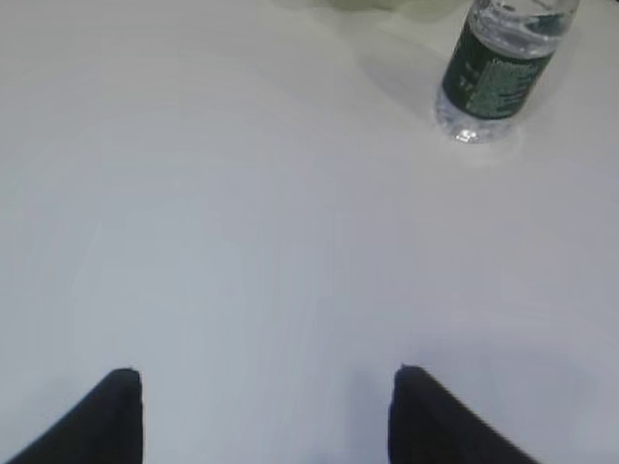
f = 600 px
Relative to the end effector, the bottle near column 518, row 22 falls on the right.
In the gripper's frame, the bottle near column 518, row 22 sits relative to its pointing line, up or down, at seven centimetres up.
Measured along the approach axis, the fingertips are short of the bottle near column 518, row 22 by twenty-eight centimetres.
